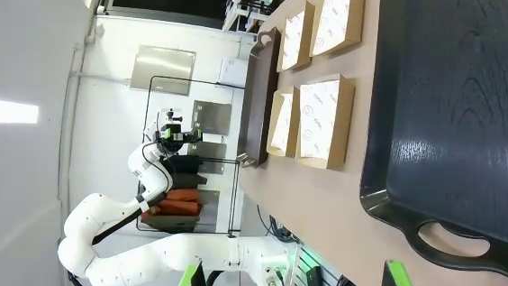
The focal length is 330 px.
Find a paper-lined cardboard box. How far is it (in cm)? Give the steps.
Pixel: (284, 119)
Opposite edges: (280, 155), (288, 88)
Size in pixels = √((288 − 280)² + (155 − 88)²) = 67 px
Real size ≈ 15.2 cm
Distance = focal length × real size ÷ size in pixels = 330 × 15.2 ÷ 67 = 74.9 cm
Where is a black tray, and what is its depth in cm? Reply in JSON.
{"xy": [470, 151], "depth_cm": 26.7}
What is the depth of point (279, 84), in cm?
81.0
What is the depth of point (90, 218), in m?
0.870
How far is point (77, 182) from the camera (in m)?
3.530
